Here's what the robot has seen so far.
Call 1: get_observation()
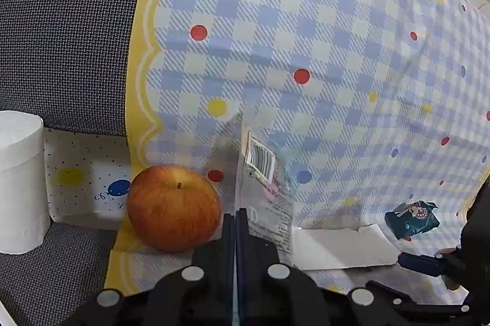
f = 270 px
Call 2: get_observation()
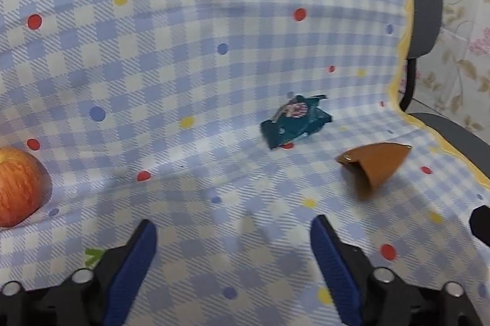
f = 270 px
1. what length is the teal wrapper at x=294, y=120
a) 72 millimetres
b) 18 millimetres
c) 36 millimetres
a) 72 millimetres
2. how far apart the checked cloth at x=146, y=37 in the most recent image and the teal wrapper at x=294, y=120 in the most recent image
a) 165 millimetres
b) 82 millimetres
a) 165 millimetres
